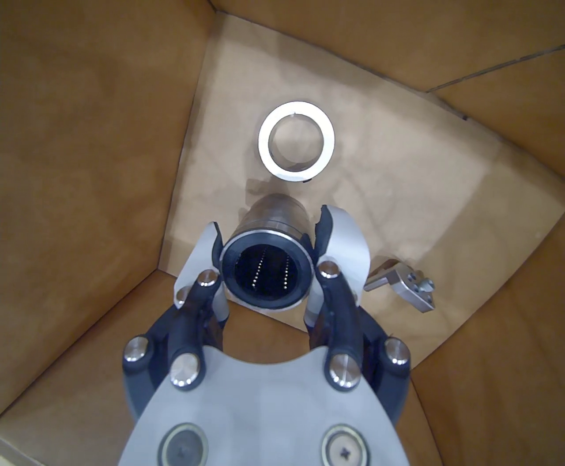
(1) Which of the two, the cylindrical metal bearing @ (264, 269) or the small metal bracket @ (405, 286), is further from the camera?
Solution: the small metal bracket
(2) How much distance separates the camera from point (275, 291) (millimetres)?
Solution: ~109 millimetres
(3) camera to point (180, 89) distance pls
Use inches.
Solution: ~4.9 inches
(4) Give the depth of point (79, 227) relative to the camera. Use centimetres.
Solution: ~9.8 centimetres
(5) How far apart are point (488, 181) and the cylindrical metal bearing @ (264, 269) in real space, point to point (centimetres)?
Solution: ~16.9 centimetres
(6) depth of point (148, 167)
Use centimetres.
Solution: ~12.9 centimetres
